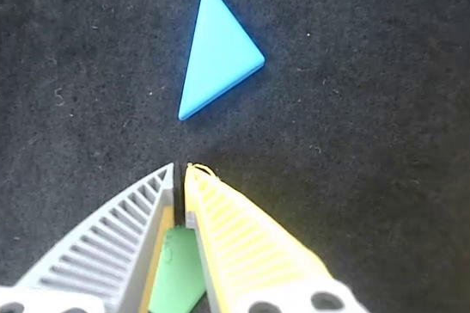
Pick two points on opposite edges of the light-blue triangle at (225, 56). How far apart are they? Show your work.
Actual size ≈ 2.4 cm
Edges: (189, 50), (263, 64)
Size in the image = √((263 - 189)² + (64 - 50)²) = 75 px
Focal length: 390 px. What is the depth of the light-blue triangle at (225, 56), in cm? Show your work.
Distance from the camera = focal length · actual size / size in the image = 390 · 2.4 / 75 = 12.5 cm
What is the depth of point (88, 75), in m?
0.138
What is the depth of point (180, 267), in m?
0.127
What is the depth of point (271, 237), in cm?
9.4
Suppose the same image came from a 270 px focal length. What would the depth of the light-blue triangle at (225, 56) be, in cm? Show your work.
Distance from the camera = focal length · actual size / size in the image = 270 · 2.4 / 75 = 8.6 cm
